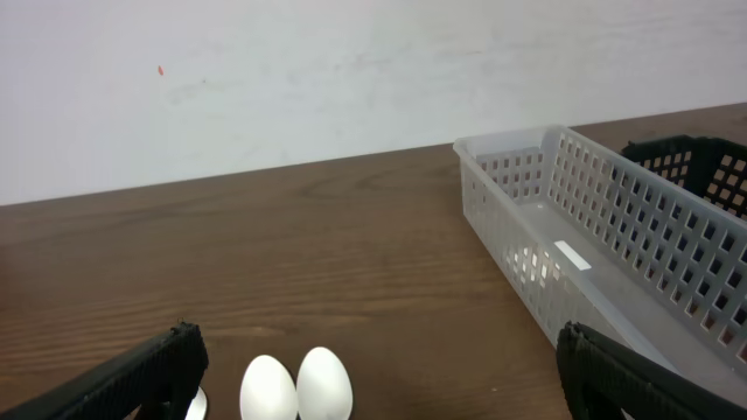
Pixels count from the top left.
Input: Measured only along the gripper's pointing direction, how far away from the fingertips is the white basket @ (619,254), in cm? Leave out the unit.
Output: 22.2
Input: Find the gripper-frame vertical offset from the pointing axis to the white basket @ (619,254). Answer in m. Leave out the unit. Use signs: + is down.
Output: 0.116
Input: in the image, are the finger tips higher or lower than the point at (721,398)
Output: higher
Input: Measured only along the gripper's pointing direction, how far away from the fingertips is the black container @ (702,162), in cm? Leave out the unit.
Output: 29.3
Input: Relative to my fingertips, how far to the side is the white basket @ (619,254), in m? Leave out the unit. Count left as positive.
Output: -0.220
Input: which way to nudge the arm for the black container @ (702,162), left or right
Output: right
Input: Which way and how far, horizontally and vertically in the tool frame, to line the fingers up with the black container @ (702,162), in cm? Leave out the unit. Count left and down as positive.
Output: -32.7, 5.2
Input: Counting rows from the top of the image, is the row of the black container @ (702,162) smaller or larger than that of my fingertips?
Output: smaller
